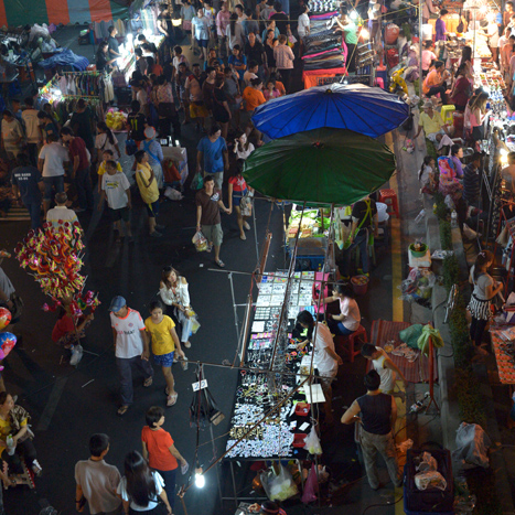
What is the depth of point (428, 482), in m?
6.082
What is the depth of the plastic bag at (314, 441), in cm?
689.8
